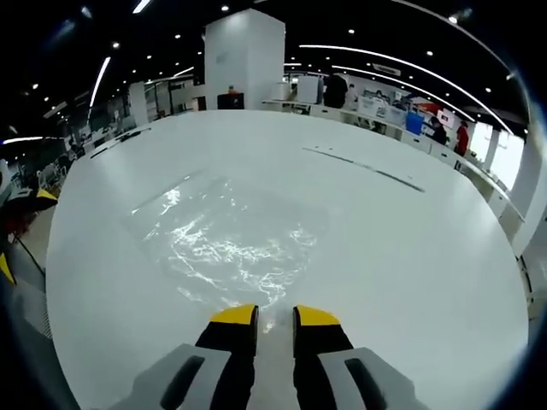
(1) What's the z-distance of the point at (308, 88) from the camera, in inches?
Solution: It's about 70.7 in away.
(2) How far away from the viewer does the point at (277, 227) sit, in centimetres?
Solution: It's roughly 19.7 cm from the lens.
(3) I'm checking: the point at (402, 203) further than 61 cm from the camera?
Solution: No
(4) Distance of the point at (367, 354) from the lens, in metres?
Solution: Maybe 0.051 m.
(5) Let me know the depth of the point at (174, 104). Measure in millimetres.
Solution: The depth is 4315 mm.
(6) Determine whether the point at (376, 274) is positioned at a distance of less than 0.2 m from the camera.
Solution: Yes
